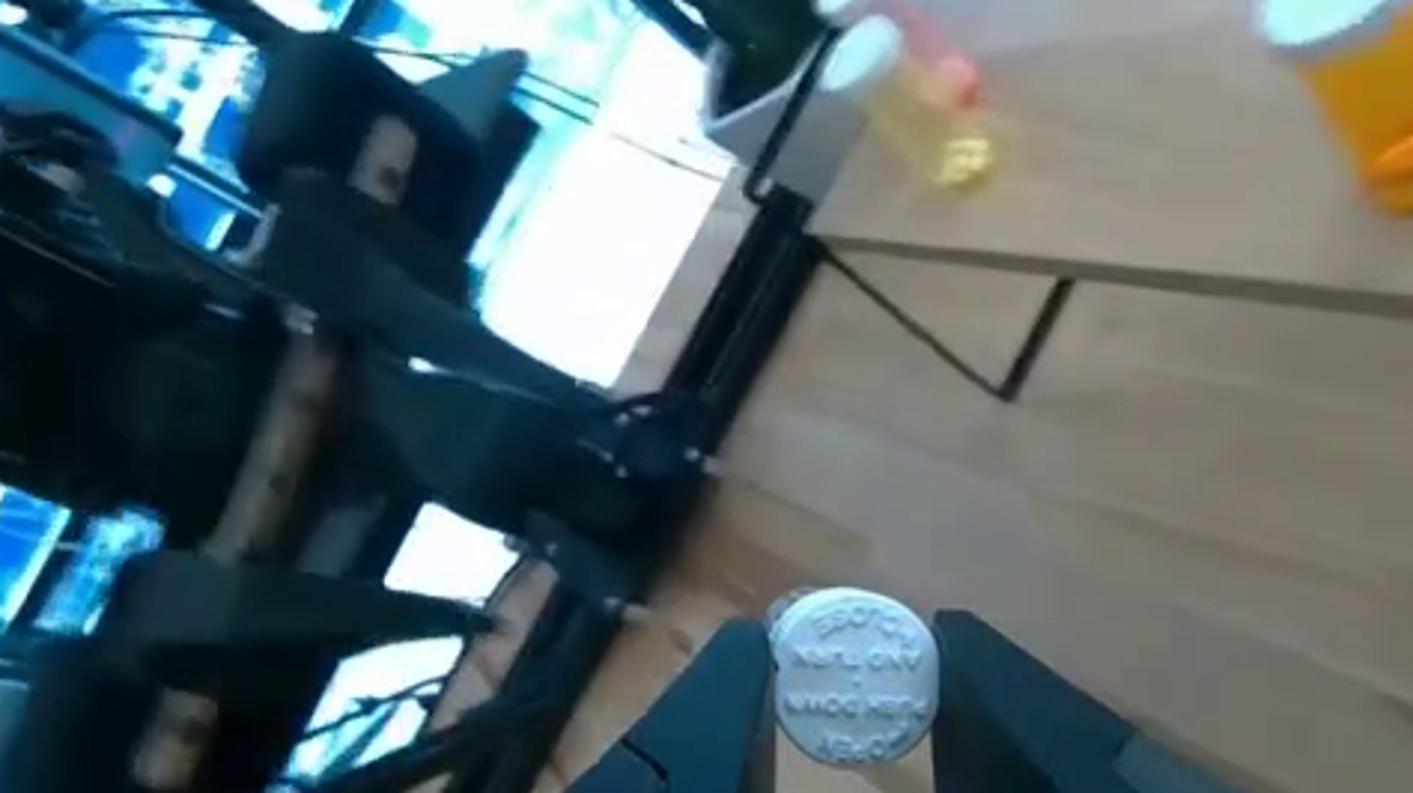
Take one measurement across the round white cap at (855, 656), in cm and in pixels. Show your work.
True size ≈ 1.7 cm
Opposite edges: (855, 591), (855, 764)
Apparent size = 764 − 591 = 173 px
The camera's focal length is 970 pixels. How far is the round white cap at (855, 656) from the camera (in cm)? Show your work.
Depth = focal length × true size / apparent size = 970 × 1.7 / 173 = 9.5 cm
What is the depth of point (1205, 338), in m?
0.412
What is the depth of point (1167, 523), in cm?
39.1
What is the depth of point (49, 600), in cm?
311.2
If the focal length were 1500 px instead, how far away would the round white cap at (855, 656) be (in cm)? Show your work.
Depth = focal length × true size / apparent size = 1500 × 1.7 / 173 = 14.7 cm
